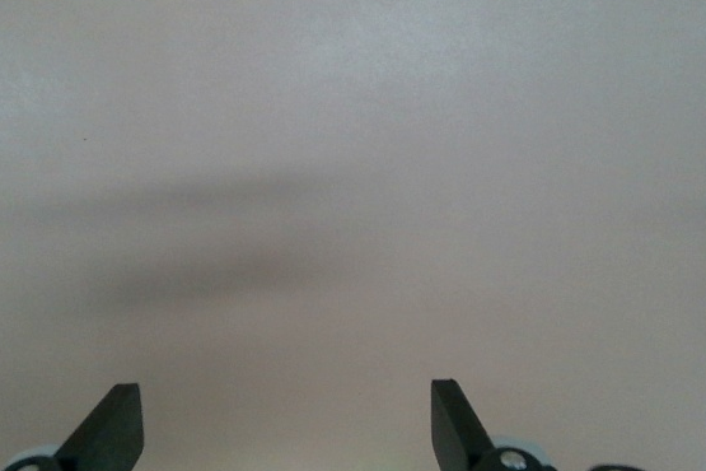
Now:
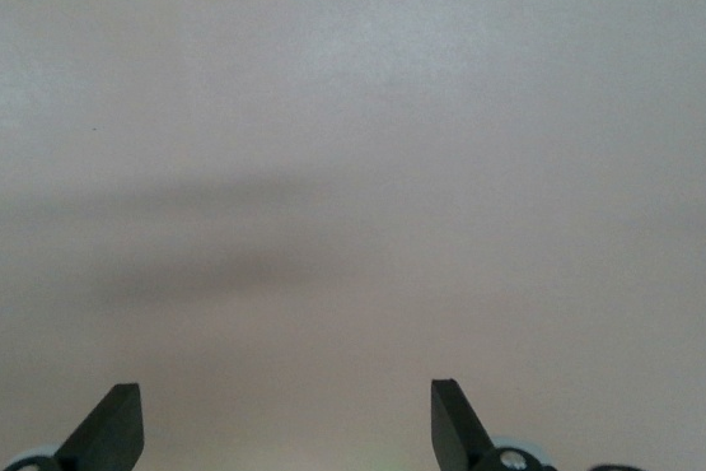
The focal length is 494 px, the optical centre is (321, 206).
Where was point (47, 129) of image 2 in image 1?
[38, 139]
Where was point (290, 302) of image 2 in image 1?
[287, 309]
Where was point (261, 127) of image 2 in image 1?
[253, 134]
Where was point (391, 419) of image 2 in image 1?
[390, 424]
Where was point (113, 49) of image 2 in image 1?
[102, 57]
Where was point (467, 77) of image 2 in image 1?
[461, 79]
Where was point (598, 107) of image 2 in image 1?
[594, 107]
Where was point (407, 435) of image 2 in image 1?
[407, 441]
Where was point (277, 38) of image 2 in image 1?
[268, 44]
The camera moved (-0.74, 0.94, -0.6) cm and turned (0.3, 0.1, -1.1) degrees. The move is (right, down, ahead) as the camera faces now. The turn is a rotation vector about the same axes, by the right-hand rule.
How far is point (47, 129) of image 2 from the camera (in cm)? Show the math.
Same point in image 1: (38, 139)
Lens distortion: small
Without the rotation = (38, 139) rotated by (-0.3, -0.1, 1.1) degrees = (38, 136)
Disparity in x = 38 - 47 = -9 px, too small to triangulate
Estimated depth ≈ 55.2 cm
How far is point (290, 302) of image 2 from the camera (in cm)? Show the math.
Same point in image 1: (287, 309)
Lens distortion: small
Without the rotation = (287, 309) rotated by (-0.3, -0.1, 1.1) degrees = (284, 311)
Disparity in y = 311 - 302 = 9 px, too small to triangulate
Estimated depth ≈ 59.4 cm
